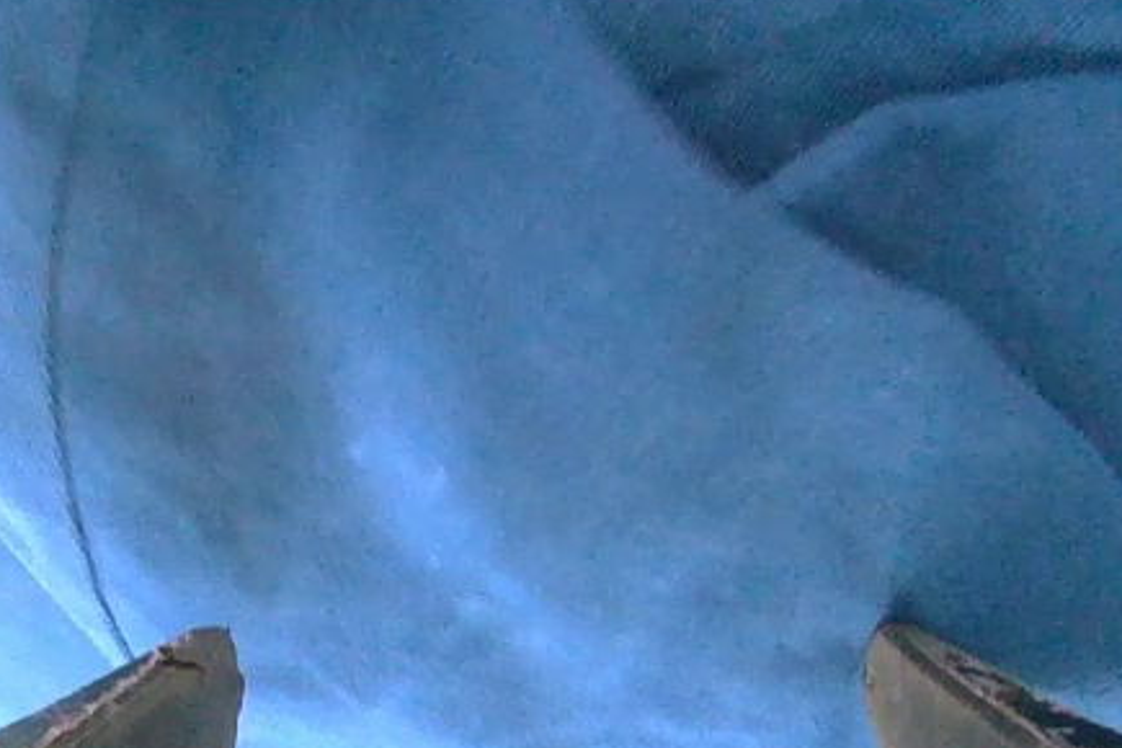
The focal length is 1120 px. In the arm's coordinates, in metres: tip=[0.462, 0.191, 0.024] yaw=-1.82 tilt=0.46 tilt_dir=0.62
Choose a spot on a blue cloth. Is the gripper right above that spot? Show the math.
Blue cloth: at (550, 292)
Spot straight below the gripper: (576, 606)
Gap right in the image ~ -0.004 m
Gap up in the image ~ 0.045 m
Image right, in the arm's axes = (cos(yaw), sin(yaw)) = (cos(-1.82), sin(-1.82)) = (-0.247, -0.969)
Image up, in the arm's axes = (-sin(yaw), cos(yaw)) = (0.969, -0.247)
Move = gap right * image right + gap up * image up = -0.004 * (-0.247, -0.969) + 0.045 * (0.969, -0.247) = (0.045, -0.007) m
New position = tip + move = (0.462, 0.191) + (0.045, -0.007) = (0.507, 0.184) m
Length of the move = sqrt(0.045**2 + (-0.007)**2) = 0.046 m
Lined up (within 0.02 m)? 0.046 >= 0.02, so no
